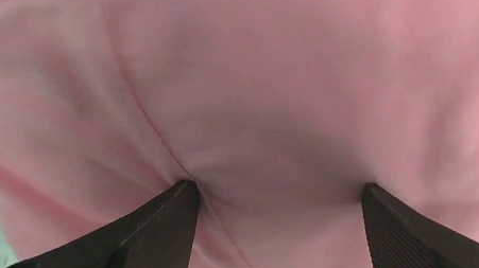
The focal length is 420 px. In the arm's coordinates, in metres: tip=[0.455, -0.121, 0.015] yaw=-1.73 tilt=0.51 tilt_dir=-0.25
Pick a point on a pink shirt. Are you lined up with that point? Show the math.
Pink shirt: pixel (420, 39)
Where the gripper would land: (276, 191)
Offset right in the picture ≈ 0.043 m
Offset up in the picture ≈ 0.054 m
Picture right, in the arm's axes = (cos(yaw), sin(yaw)) = (cos(-1.73), sin(-1.73)) = (-0.159, -0.987)
Picture up, in the arm's axes = (-sin(yaw), cos(yaw)) = (0.987, -0.159)
Move = offset right × picture right + offset up × picture up = 0.043 × (-0.159, -0.987) + 0.054 × (0.987, -0.159) = (0.046, -0.051) m
New position = tip + move = (0.455, -0.121) + (0.046, -0.051) = (0.501, -0.172) m
Distance to move = √(0.046² + (-0.051)²) = 0.069 m
Lined up (within 0.02 m)? 0.069 ≥ 0.02, so no
